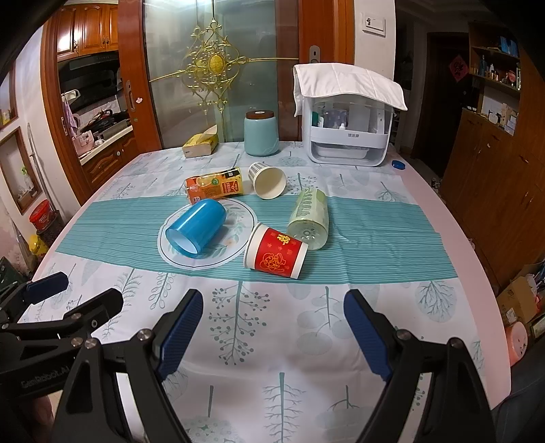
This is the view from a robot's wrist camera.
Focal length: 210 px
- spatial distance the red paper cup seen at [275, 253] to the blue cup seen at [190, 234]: 5.4 inches
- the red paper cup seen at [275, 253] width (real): 3.0 inches
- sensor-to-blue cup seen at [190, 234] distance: 11.9 inches
